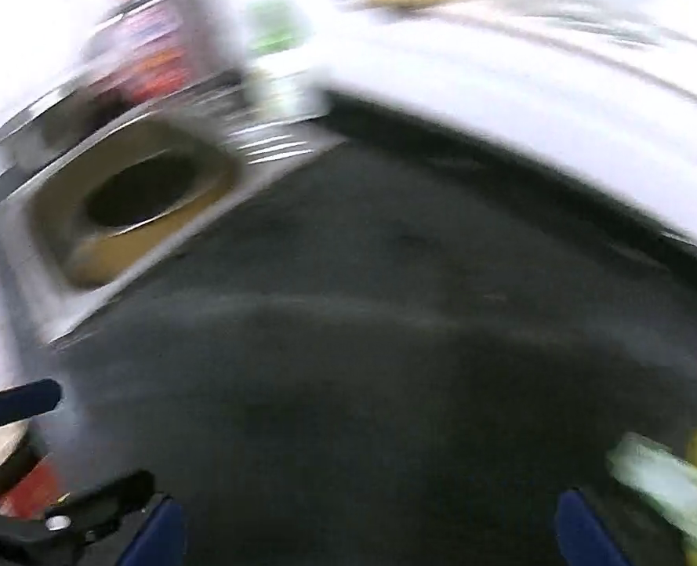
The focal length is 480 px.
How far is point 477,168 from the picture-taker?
19.99 inches

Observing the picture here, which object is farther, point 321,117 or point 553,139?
point 321,117

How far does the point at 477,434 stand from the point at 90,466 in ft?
1.018

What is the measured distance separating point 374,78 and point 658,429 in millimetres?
492

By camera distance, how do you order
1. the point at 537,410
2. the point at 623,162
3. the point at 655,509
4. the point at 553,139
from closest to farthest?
the point at 655,509
the point at 537,410
the point at 623,162
the point at 553,139

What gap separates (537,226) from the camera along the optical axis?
0.442 m

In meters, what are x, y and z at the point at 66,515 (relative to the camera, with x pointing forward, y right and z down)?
(0.134, -0.102, 0.076)

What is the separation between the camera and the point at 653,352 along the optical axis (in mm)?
330

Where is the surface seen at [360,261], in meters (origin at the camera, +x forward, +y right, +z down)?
(0.442, 0.011, -0.020)

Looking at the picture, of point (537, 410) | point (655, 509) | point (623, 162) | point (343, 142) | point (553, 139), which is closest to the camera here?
point (655, 509)

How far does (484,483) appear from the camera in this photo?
0.287m

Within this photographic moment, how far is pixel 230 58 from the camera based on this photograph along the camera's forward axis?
2.509 feet

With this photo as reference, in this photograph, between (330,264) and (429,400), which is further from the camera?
(330,264)

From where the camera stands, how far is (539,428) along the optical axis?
0.307 meters

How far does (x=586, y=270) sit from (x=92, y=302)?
48.7cm

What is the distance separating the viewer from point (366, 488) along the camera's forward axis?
0.297 meters

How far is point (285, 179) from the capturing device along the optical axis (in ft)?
1.816

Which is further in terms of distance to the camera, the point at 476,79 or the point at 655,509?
the point at 476,79

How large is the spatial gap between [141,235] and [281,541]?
0.452 metres

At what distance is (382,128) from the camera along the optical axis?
0.590 m

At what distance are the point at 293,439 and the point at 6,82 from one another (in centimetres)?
96.4

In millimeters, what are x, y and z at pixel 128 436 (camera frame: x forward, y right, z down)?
(352, -183, 119)

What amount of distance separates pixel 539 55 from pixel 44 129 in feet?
2.559
